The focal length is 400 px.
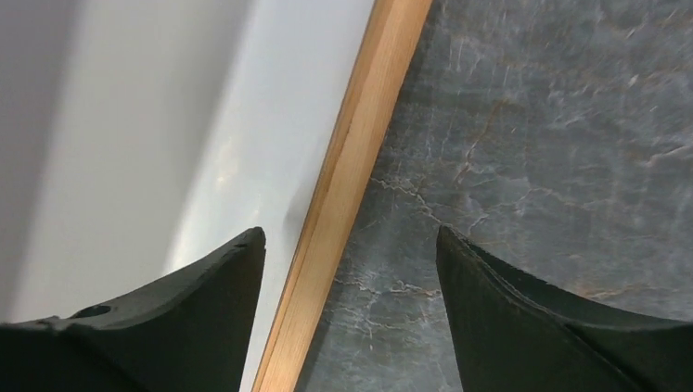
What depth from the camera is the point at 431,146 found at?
0.580 feet

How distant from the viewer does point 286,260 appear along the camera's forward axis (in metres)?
0.183

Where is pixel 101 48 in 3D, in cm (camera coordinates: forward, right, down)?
(16.4, -10.1, -6.1)

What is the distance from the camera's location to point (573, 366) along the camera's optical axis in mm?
57

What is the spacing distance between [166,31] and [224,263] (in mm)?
111

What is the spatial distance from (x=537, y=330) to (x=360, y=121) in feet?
0.343

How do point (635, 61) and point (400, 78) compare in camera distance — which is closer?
point (400, 78)

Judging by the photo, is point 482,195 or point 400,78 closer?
point 400,78

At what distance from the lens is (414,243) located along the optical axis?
184mm

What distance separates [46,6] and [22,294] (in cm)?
12.5

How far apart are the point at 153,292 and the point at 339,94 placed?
0.113m

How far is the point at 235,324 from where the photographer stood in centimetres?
11.5

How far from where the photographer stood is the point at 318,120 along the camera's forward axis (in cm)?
17.2

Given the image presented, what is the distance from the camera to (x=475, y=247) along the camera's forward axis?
0.121m

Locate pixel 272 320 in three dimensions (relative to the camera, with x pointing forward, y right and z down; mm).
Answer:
(187, -34, 58)

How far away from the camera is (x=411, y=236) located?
184 mm

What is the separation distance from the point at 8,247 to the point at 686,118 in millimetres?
310

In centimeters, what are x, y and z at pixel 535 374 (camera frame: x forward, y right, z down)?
(6.9, 3.3, 3.1)

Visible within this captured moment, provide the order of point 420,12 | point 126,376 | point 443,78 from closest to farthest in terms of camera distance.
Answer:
point 126,376, point 420,12, point 443,78

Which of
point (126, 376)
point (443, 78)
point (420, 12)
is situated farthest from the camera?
point (443, 78)

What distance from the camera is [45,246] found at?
17.8 cm

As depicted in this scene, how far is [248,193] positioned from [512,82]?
0.126m
